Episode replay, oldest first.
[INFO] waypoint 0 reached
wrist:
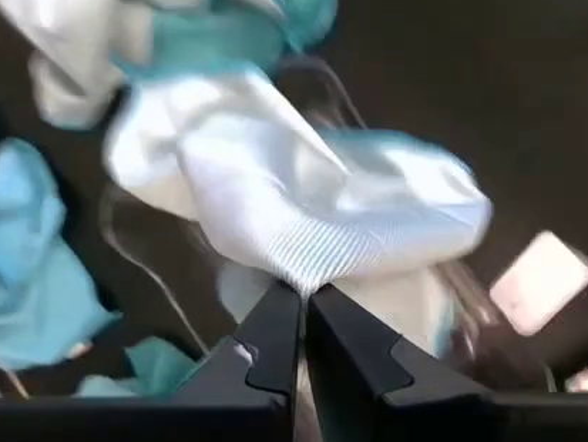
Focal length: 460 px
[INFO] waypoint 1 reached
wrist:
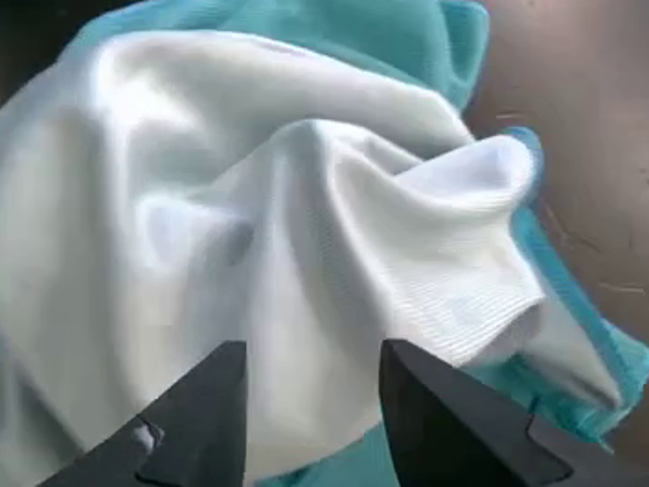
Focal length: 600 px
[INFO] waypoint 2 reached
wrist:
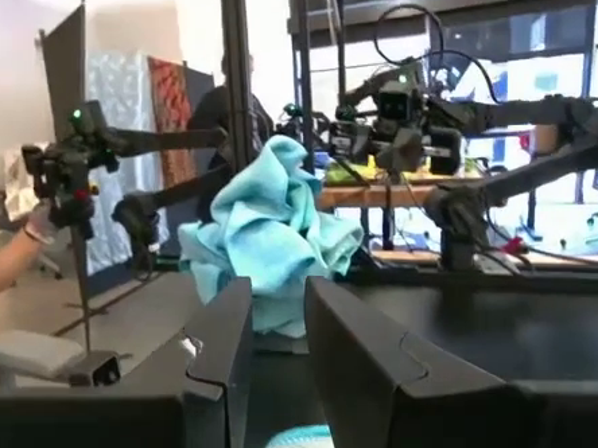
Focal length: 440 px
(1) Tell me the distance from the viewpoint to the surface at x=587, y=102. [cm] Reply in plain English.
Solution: Close to 71cm.
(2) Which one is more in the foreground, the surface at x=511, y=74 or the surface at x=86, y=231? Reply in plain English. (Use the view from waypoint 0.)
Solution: Closer: the surface at x=511, y=74
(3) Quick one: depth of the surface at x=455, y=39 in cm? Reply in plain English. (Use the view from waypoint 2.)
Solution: About 411cm.
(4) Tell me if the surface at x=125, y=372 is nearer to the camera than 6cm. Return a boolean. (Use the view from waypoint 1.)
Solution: false
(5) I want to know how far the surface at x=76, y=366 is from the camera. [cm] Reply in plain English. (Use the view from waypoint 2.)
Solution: It's about 41cm away.
